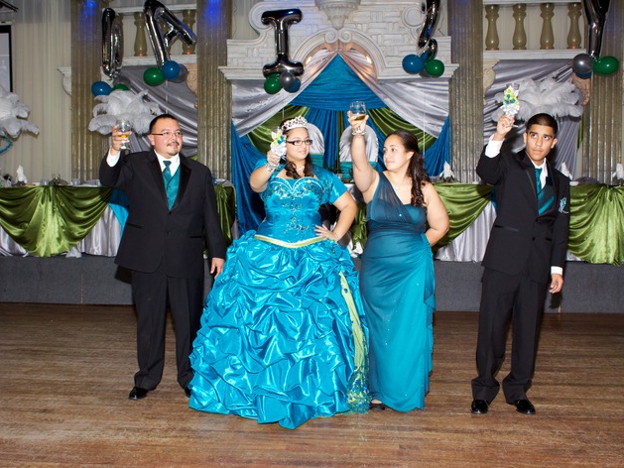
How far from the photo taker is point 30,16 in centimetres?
1038

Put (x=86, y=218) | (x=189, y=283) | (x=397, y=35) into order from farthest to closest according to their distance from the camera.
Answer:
(x=397, y=35) > (x=86, y=218) > (x=189, y=283)

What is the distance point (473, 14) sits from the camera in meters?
9.39

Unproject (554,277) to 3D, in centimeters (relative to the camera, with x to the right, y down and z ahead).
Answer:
(128, 23, 373)

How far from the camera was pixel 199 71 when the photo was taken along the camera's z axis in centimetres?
966

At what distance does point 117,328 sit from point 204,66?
4.89m

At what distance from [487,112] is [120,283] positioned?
5403 mm

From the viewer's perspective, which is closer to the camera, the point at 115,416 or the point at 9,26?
the point at 115,416

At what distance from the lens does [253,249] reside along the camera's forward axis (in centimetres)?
376

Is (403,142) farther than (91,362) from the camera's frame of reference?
No

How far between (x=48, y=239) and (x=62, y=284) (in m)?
0.48

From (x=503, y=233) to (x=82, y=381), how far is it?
8.56 feet

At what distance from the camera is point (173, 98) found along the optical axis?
388 inches

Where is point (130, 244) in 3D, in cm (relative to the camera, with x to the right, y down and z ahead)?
(-99, 6, 383)

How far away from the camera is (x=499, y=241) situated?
363 centimetres

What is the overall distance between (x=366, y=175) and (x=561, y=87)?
5.89 meters

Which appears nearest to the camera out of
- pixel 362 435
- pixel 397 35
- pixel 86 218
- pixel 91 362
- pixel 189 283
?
pixel 362 435

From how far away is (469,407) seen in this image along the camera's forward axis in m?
3.76

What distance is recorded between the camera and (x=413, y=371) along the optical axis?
142 inches

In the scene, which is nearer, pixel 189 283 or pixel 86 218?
pixel 189 283

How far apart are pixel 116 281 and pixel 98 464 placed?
4.31 metres

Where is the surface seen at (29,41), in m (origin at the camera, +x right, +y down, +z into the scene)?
(-4.20, -2.87, 10.38)

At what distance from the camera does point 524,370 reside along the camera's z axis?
3.71 metres
